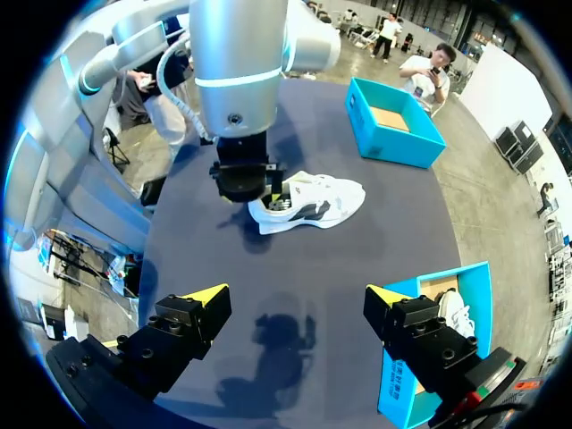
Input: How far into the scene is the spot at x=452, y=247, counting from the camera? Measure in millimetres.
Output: 468
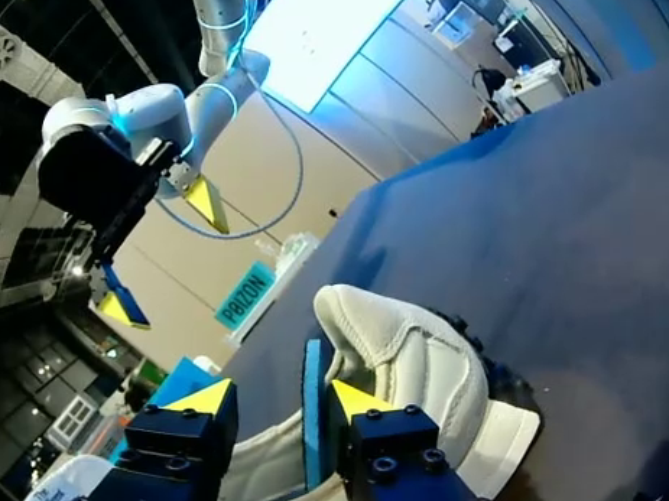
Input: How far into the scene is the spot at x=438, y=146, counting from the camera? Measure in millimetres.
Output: 2321
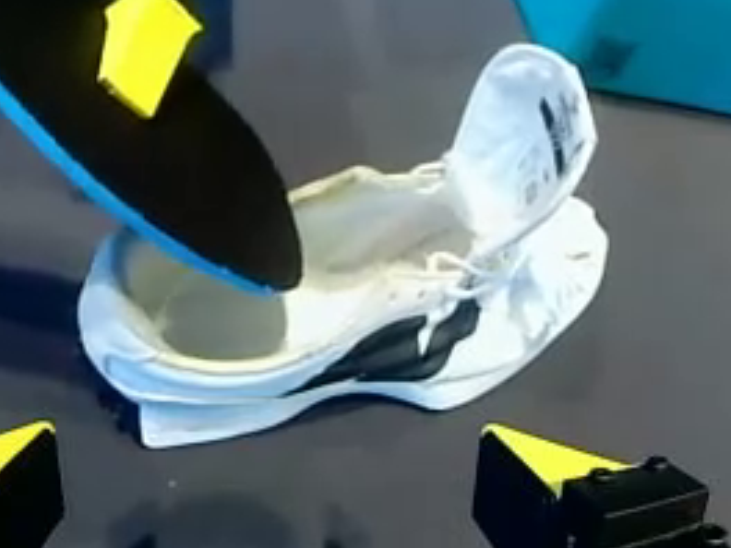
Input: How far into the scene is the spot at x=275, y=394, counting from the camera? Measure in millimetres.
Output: 243
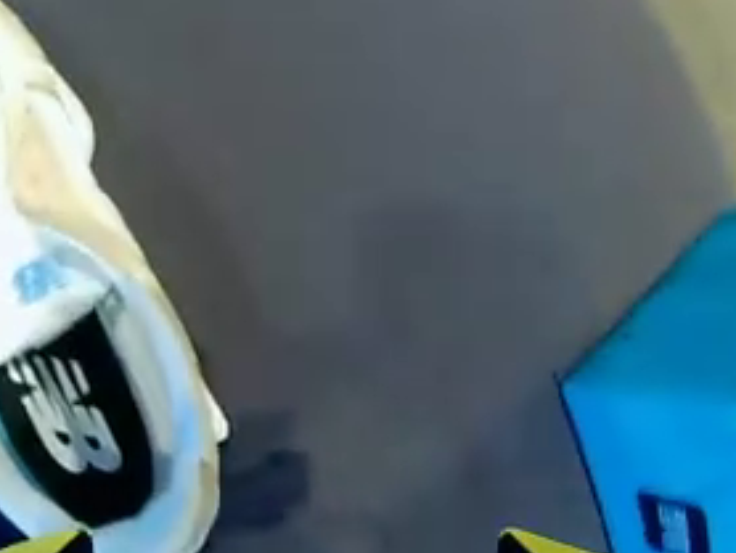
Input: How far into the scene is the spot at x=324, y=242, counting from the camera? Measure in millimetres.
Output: 279
